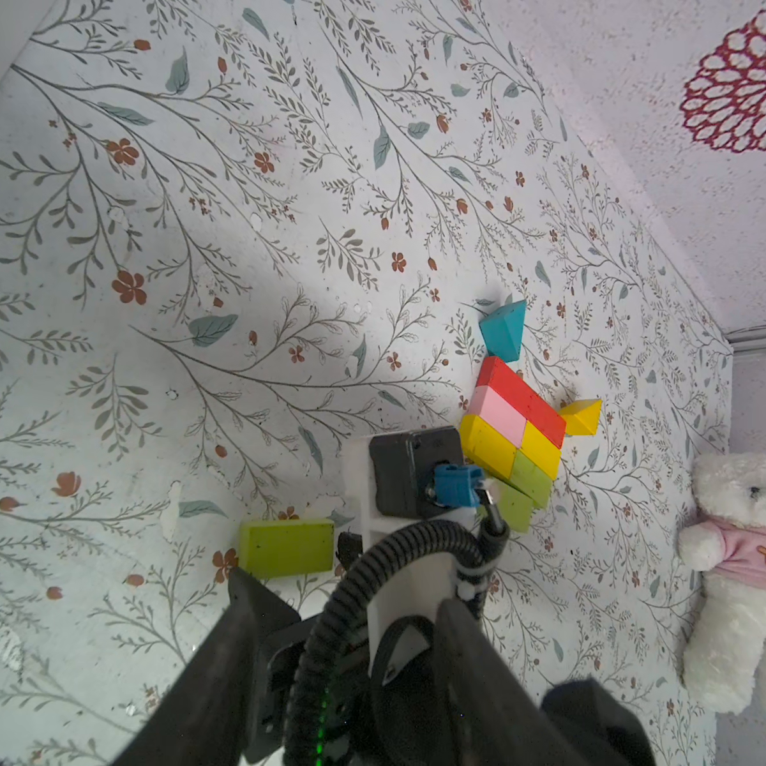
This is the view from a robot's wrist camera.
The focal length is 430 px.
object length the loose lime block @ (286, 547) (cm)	6.0
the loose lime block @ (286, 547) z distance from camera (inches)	10.3
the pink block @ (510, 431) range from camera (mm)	387
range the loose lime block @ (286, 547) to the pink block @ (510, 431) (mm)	228
